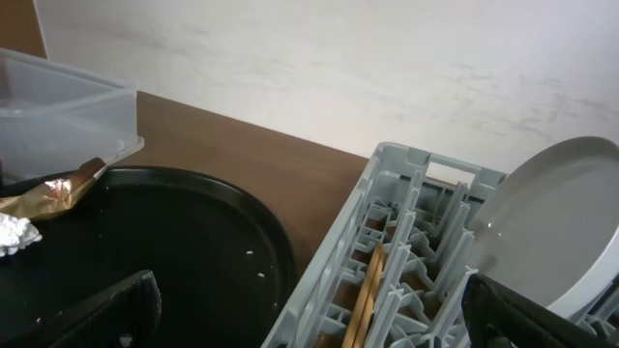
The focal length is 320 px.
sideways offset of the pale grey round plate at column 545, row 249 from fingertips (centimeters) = 20 to the right
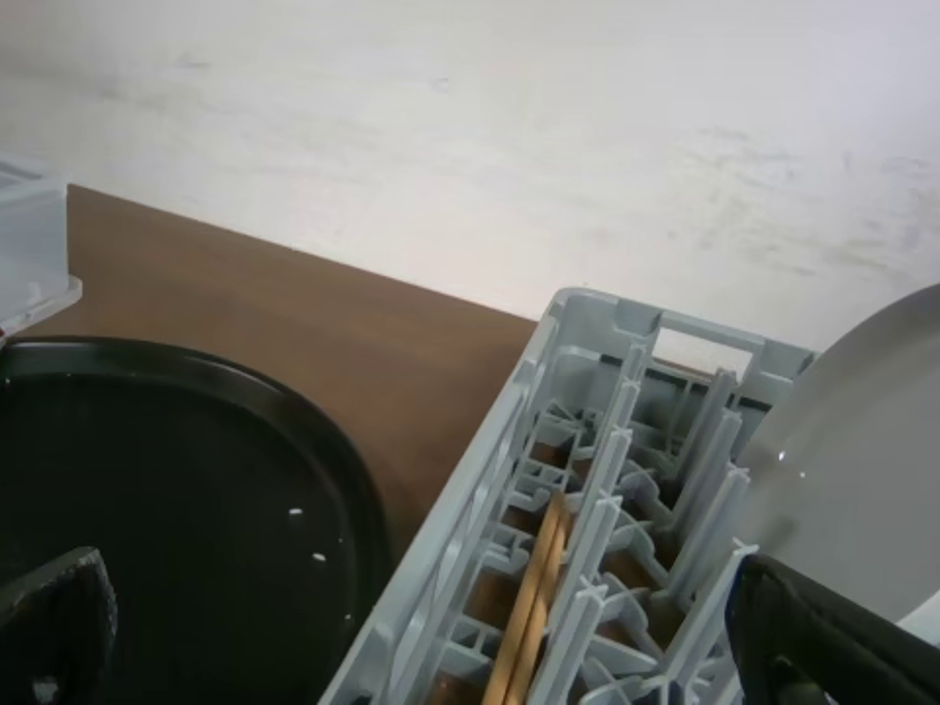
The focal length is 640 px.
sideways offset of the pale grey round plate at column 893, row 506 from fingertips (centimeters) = 19 to the right
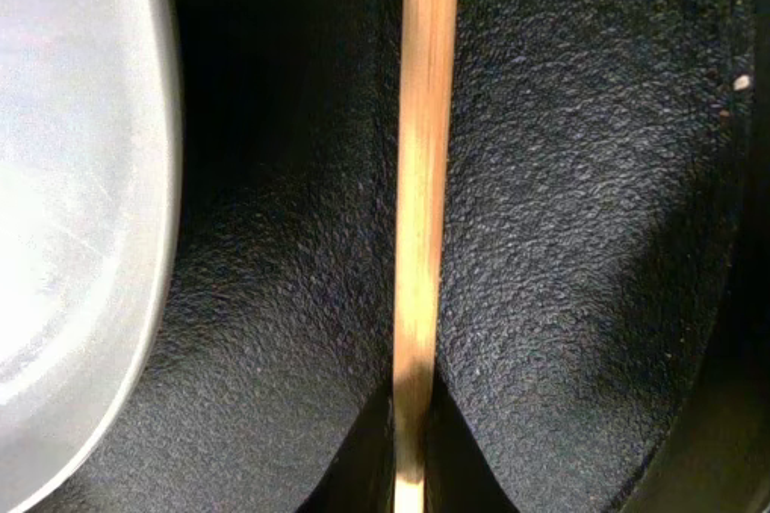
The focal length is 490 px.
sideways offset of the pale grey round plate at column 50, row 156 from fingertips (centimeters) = 6 to the left
